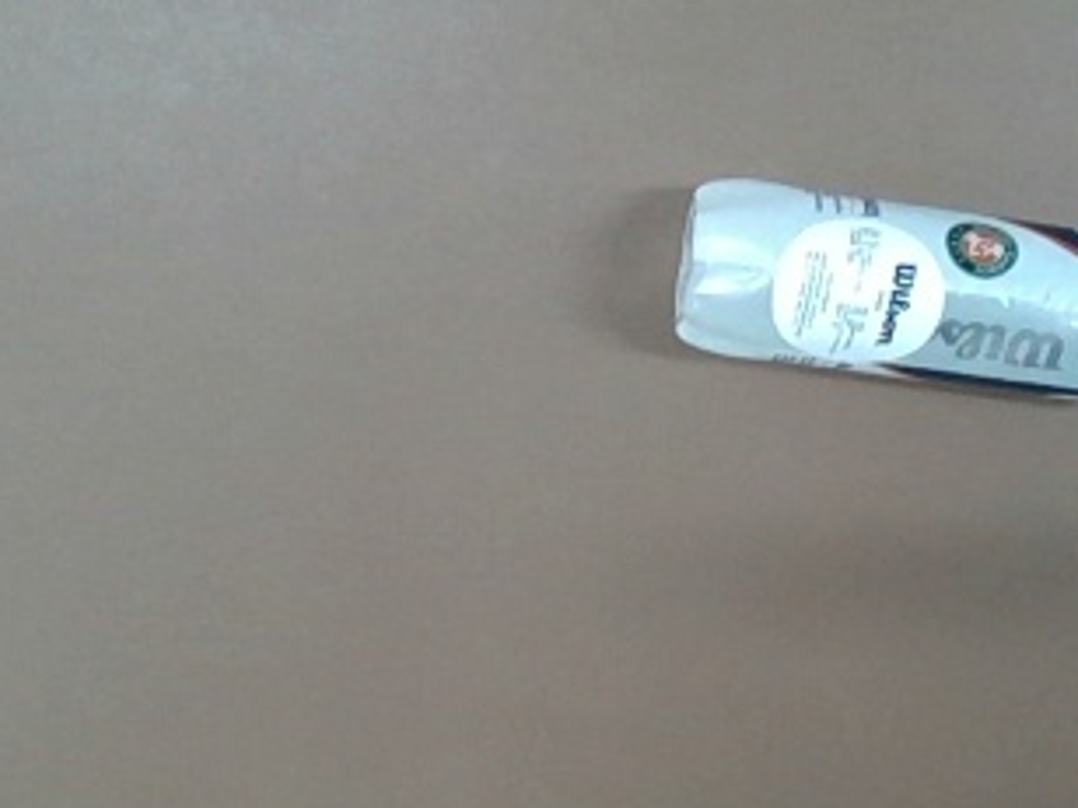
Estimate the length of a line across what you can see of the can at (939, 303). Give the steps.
Physical size ≈ 6.9 cm
Edge pixels: (929, 378), (953, 212)
Apparent size = √((953 - 929)² + (378 - 212)²) = 168 px
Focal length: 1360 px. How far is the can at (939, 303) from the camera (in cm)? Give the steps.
Distance from the camera = focal length × physical size / apparent size = 1360 × 6.9 / 168 = 55.9 cm
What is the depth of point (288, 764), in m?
0.670
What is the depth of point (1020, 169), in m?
0.614
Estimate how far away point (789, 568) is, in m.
0.650
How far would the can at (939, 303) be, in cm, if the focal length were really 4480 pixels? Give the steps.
Distance from the camera = focal length × physical size / apparent size = 4480 × 6.9 / 168 = 184.0 cm
